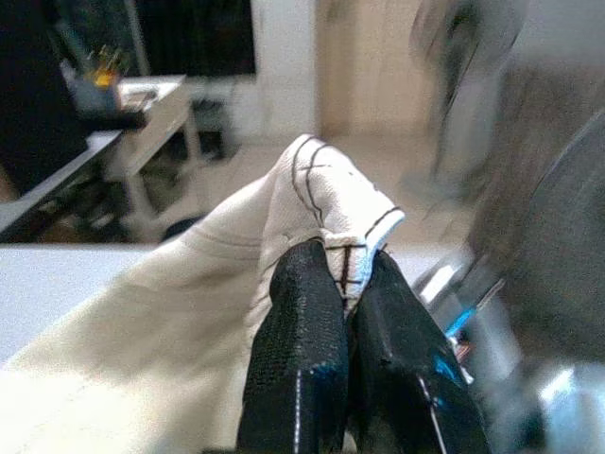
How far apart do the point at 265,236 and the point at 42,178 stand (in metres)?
0.88

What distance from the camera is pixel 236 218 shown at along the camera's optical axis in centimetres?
12.7

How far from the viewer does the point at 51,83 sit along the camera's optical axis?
0.82 meters

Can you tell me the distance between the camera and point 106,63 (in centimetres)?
103.2

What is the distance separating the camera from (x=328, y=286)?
67 mm

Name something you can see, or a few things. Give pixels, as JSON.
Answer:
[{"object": "white garment", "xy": [143, 351]}]

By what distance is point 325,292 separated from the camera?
0.07m

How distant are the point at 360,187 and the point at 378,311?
31mm

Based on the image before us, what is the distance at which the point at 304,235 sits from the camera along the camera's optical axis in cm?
9.8

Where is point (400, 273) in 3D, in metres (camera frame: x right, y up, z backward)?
(0.018, -0.009, -0.073)

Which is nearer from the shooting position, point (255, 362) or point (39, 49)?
point (255, 362)

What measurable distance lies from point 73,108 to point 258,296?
0.94 meters

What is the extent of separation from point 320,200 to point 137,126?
1020 millimetres

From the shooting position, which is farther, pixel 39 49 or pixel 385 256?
pixel 39 49

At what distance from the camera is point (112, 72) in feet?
3.43

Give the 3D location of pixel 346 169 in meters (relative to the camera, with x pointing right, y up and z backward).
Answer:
(0.010, 0.014, -0.092)

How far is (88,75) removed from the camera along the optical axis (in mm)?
991
